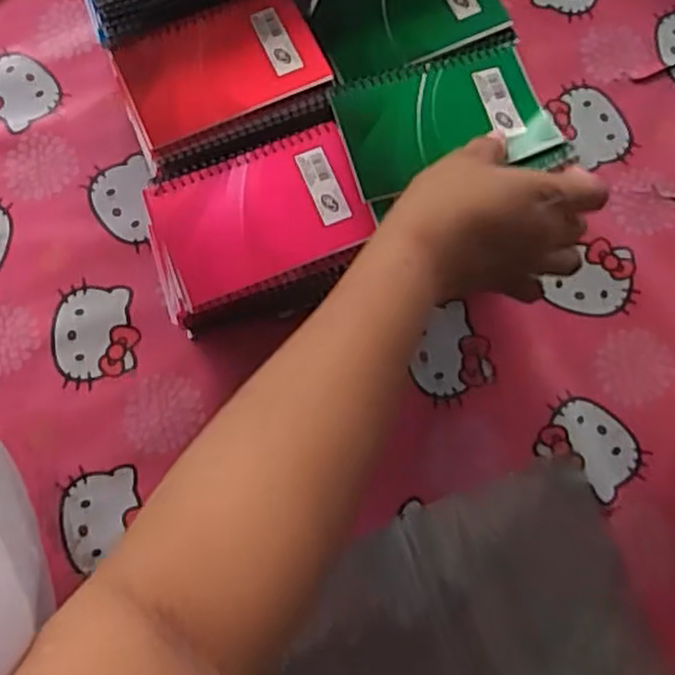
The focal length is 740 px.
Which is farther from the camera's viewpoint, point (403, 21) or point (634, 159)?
point (634, 159)

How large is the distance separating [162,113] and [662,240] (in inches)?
18.63

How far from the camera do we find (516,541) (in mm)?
643

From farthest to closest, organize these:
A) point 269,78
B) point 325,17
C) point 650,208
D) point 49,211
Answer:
point 650,208
point 49,211
point 325,17
point 269,78

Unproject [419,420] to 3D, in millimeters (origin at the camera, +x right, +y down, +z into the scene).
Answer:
(64, 62, 659)

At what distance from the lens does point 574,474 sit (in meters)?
0.66

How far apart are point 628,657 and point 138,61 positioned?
57.7 cm

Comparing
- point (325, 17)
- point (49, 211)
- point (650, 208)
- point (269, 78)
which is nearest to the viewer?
point (269, 78)

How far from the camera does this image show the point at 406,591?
2.062 ft

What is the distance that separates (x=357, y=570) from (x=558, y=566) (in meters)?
0.16

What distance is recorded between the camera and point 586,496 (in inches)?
25.84

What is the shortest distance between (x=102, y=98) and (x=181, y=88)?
8.82 inches

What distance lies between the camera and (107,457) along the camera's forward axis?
0.62m

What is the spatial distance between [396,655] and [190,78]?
1.502 ft

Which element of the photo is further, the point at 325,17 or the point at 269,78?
the point at 325,17

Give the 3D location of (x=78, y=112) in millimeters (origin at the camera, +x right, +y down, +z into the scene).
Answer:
(-244, -214, 644)

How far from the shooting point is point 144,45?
469 millimetres

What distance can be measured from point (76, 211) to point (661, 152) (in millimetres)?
547

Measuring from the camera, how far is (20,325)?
61.9 cm

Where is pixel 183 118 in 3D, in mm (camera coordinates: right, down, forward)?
(-103, -147, 463)

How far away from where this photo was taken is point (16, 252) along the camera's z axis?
626mm

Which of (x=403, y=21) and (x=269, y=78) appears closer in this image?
(x=269, y=78)

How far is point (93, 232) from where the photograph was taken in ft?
2.10
